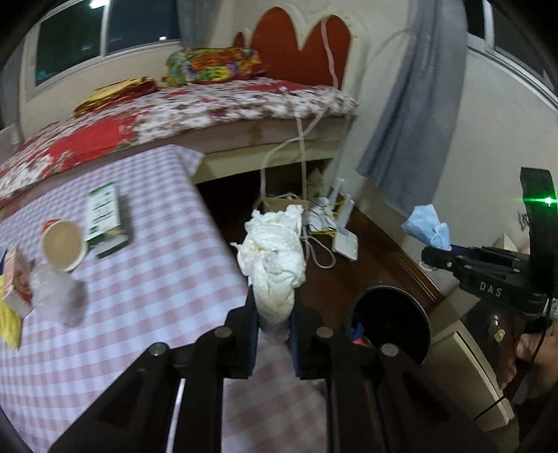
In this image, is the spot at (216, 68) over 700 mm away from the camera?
yes

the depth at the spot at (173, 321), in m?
0.18 m

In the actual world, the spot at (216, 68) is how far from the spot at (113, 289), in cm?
134 cm

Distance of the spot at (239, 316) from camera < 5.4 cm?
no

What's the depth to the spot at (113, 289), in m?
0.19 m

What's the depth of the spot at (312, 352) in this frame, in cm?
7 cm

